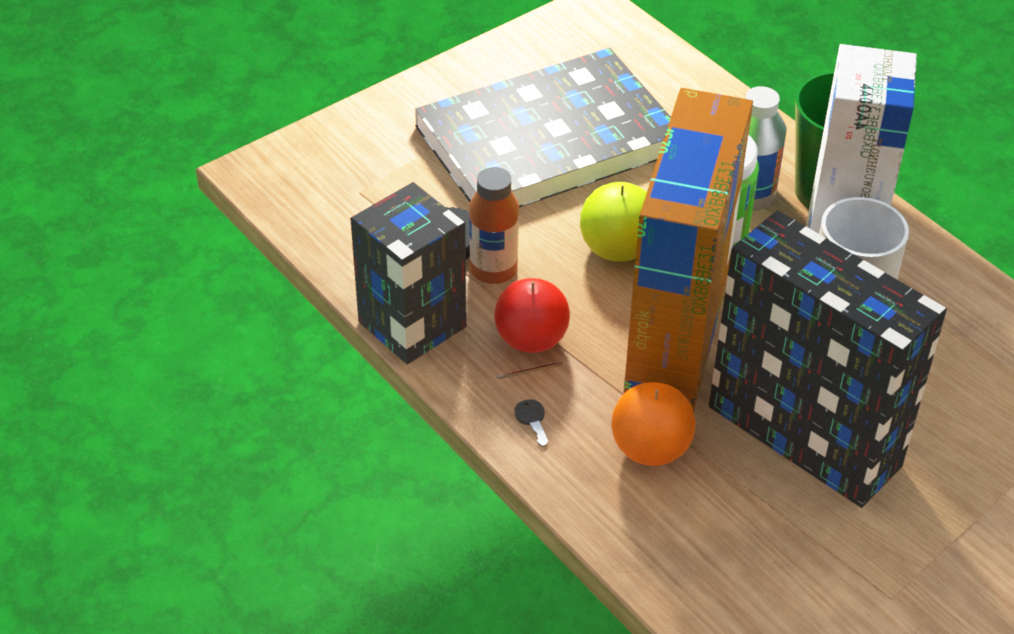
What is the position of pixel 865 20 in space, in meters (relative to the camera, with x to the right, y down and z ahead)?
(0.603, -0.499, 2.880)

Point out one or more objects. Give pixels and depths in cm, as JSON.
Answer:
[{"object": "bottle", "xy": [493, 227], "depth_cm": 149.6}]

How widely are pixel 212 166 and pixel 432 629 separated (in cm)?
67.7

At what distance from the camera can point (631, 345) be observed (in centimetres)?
140.0

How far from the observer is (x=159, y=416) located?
7.444ft

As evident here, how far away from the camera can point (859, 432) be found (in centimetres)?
132.5

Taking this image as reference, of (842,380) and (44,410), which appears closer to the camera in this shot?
(842,380)

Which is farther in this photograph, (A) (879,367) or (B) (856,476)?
(B) (856,476)

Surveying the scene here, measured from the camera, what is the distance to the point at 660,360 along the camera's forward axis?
4.606ft

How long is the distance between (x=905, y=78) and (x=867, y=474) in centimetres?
33.4

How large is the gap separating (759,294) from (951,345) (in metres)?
0.27

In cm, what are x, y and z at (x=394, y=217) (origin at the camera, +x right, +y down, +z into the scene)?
(-9.3, -8.2, 142.1)

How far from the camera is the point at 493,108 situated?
1.68m

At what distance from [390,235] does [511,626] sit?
2.570ft

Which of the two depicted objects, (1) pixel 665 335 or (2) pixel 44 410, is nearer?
(1) pixel 665 335

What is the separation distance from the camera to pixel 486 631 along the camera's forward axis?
204.4 centimetres

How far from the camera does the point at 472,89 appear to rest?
5.703 ft

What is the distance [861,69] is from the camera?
143.3cm
